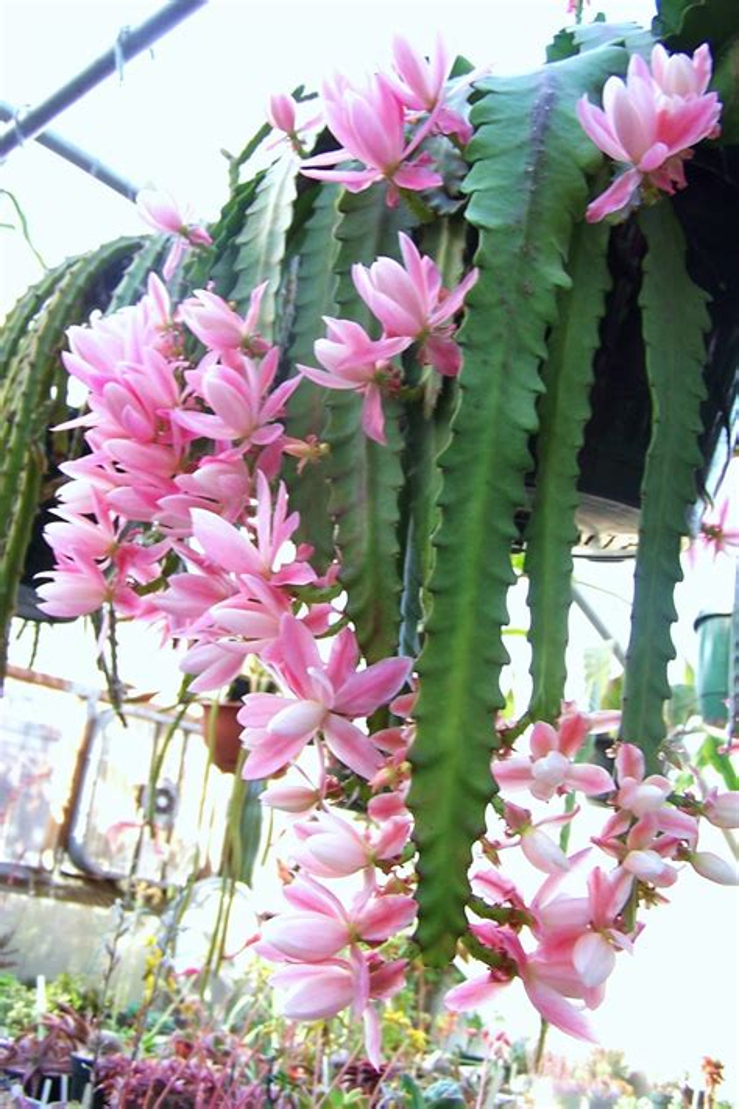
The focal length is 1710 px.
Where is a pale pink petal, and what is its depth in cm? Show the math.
Pixel: (306, 936)
Endpoints: (262, 931), (348, 939)
Apparent size = √((348 − 262)² + (939 − 931)²) = 86 px
Real size ≈ 3.7 cm
Distance from the camera = focal length × real size / apparent size = 1710 × 3.7 / 86 = 73.6 cm
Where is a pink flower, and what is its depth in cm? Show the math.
Pixel: (650, 125)
Endpoints: (593, 222), (703, 46)
Apparent size = √((703 − 593)² + (222 − 46)²) = 208 px
Real size ≈ 10.2 cm
Distance from the camera = focal length × real size / apparent size = 1710 × 10.2 / 208 = 83.9 cm
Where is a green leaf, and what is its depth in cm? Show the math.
Pixel: (490, 454)
Endpoints: (427, 960), (546, 67)
Apparent size = √((546 − 427)² + (960 − 67)²) = 901 px
Real size ≈ 42.0 cm
Distance from the camera = focal length × real size / apparent size = 1710 × 42.0 / 901 = 79.7 cm
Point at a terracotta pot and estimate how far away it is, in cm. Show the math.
Pixel: (225, 735)
Endpoints: (223, 702), (225, 772)
Apparent size = √((225 − 223)² + (772 − 702)²) = 70 px
Real size ≈ 11.7 cm
Distance from the camera = focal length × real size / apparent size = 1710 × 11.7 / 70 = 285.8 cm
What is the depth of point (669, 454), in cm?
87.0
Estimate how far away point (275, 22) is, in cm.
254.9
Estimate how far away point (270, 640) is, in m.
0.800
